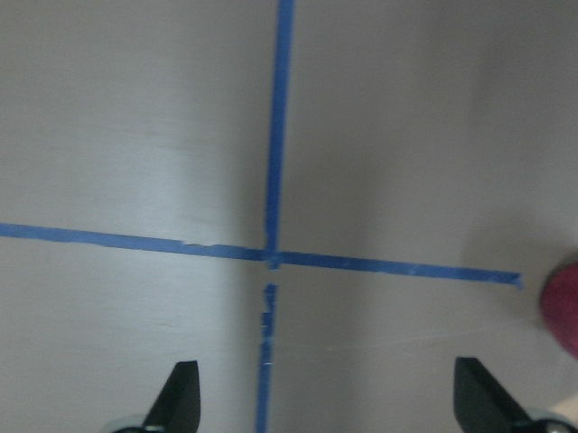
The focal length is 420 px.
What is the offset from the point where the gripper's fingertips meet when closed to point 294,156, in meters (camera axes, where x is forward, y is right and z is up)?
(0.132, -0.010, 0.101)

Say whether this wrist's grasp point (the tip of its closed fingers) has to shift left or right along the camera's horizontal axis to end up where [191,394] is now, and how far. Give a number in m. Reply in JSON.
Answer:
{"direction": "left", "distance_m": 0.045}

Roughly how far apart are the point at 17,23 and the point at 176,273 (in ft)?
0.645

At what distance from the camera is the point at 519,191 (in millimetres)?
299

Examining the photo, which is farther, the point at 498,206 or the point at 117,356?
the point at 117,356

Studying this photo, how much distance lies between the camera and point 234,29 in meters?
0.267

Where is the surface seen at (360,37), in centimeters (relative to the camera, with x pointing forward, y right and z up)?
(26.8, 4.4, 11.6)

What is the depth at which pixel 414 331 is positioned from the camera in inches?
13.24

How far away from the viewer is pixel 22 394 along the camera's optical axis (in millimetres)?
357

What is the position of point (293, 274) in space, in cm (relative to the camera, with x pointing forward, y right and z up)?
(32.1, 0.1, -4.3)

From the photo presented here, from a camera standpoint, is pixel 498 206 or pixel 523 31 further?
pixel 498 206

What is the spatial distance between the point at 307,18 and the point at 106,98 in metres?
0.143

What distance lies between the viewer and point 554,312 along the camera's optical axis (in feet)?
1.026

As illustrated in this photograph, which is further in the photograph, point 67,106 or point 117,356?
point 117,356

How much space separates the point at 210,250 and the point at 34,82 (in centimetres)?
16.3

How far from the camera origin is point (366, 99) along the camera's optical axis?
28.0 cm

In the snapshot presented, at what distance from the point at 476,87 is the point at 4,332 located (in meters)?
0.402

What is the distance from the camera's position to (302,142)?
289mm

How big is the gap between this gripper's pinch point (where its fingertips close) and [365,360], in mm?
201

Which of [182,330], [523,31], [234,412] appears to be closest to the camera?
[523,31]

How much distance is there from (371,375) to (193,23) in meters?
0.298

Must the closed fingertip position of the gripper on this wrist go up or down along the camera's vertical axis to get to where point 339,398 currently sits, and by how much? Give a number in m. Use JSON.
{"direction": "down", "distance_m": 0.096}

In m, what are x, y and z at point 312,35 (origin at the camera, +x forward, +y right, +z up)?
(0.268, 0.013, 0.117)

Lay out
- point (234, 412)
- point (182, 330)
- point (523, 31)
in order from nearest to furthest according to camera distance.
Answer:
point (523, 31) → point (182, 330) → point (234, 412)

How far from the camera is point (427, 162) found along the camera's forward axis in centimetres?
29.3

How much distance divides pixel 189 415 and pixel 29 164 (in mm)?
244

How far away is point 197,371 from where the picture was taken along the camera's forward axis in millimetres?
144
